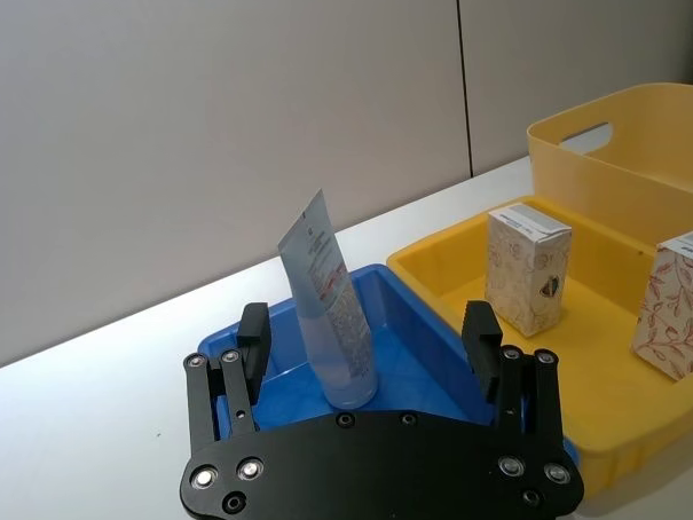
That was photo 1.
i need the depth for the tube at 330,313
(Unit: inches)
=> 10.7 inches
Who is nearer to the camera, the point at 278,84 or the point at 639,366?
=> the point at 639,366
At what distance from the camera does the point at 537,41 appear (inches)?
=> 22.9 inches
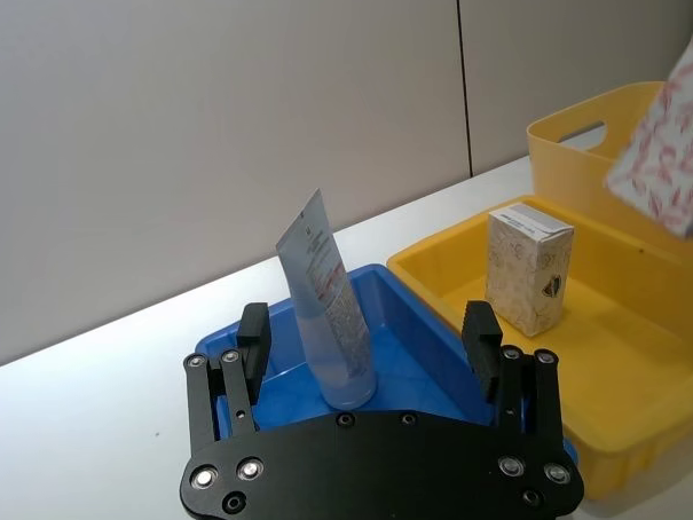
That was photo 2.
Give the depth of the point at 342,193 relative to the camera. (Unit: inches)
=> 22.2 inches
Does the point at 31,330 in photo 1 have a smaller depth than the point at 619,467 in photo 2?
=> no
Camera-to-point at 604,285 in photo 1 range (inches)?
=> 15.8 inches
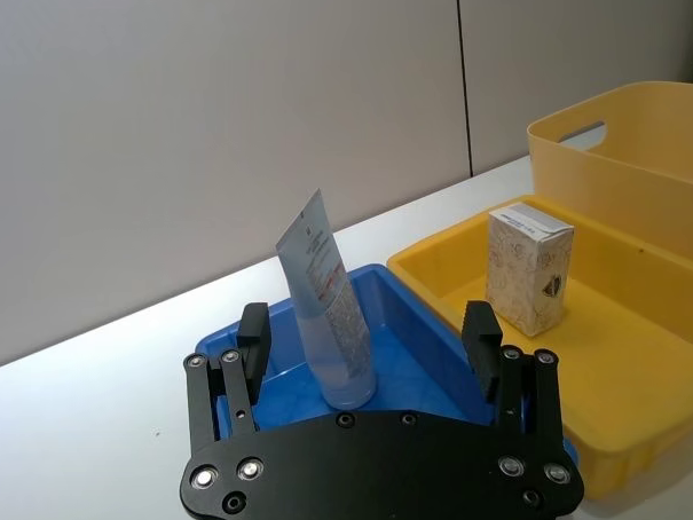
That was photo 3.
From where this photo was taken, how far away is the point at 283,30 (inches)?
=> 17.4 inches
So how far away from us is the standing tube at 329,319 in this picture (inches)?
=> 10.6 inches
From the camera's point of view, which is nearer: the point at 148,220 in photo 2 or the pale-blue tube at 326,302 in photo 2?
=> the pale-blue tube at 326,302 in photo 2
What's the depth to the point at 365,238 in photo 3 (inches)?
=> 21.6 inches
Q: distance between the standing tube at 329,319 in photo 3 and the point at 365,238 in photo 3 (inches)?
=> 11.3 inches
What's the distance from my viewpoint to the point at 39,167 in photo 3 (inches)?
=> 16.0 inches
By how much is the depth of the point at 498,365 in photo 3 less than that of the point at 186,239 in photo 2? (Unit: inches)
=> 13.7 inches
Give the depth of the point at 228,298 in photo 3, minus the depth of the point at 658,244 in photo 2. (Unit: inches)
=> 6.0 inches
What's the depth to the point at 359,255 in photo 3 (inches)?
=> 20.5 inches
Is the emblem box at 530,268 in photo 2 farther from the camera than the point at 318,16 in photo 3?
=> no
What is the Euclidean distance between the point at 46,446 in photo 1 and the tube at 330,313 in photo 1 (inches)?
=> 11.5 inches
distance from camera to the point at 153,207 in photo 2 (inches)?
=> 18.4 inches
